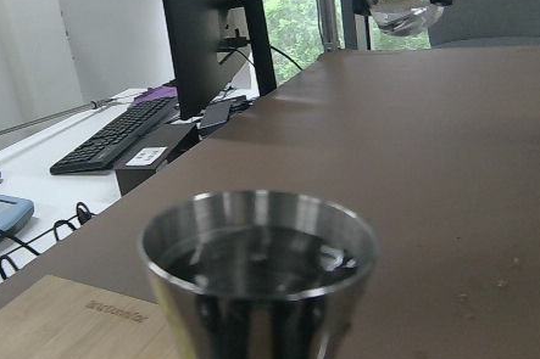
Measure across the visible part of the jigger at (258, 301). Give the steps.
True size ≈ 3.7 cm
Endpoints: (157, 301), (356, 301)
Apparent size = 356 - 157 = 199 px
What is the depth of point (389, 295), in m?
0.51
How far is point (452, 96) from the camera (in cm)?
97.2
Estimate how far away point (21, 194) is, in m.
1.13
